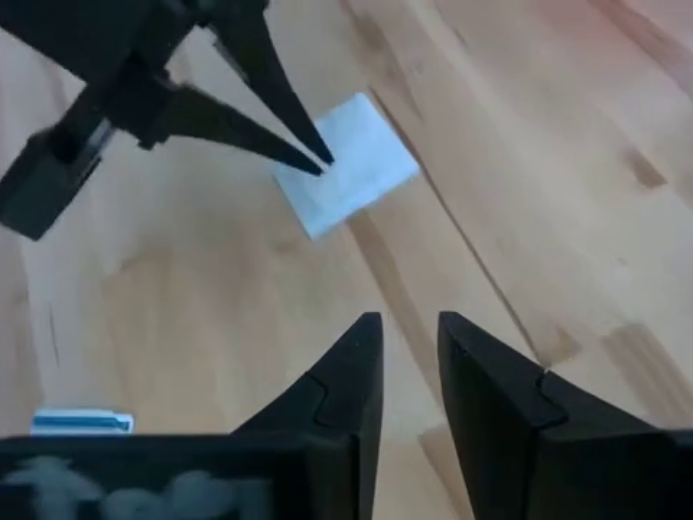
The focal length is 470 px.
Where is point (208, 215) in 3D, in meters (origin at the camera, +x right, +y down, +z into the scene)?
(-0.073, -0.024, 0.256)

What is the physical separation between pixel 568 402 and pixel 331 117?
217 millimetres

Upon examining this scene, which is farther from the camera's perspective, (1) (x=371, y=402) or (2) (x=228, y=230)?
(2) (x=228, y=230)

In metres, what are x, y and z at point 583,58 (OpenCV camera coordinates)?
(0.117, -0.099, 0.223)

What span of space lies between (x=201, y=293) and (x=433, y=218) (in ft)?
0.40

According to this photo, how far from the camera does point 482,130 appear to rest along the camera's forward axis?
0.23 meters

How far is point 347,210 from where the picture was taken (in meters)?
0.23

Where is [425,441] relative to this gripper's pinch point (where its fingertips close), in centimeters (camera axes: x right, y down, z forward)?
(1.4, 5.4, 7.8)

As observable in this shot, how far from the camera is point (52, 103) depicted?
1.068 feet

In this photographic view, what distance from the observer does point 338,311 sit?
216mm

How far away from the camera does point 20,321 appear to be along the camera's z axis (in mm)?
268

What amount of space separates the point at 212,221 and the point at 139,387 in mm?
89

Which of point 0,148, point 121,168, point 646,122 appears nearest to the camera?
point 646,122

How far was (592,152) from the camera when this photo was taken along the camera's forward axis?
0.21 meters

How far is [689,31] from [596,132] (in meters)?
0.07

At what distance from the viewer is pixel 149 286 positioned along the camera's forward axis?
9.89 inches

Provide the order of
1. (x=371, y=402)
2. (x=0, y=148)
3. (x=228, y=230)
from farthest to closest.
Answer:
(x=0, y=148)
(x=228, y=230)
(x=371, y=402)

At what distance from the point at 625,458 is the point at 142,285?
0.25 m

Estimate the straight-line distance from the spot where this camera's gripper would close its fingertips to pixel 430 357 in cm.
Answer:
9.3

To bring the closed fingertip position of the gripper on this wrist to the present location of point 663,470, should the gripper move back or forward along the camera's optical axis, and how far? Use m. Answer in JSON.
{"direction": "back", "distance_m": 0.070}

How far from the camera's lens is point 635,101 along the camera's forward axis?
208 millimetres

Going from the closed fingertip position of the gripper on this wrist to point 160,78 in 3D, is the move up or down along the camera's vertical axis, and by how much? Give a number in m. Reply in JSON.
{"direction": "up", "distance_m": 0.083}

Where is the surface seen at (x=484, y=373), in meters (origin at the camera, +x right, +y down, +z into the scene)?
(0.024, 0.019, 0.080)

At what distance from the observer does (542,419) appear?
6.2cm

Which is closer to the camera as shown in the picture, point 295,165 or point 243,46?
point 243,46

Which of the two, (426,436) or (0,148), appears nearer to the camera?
(426,436)

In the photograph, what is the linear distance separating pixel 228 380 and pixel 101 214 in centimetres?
13.2
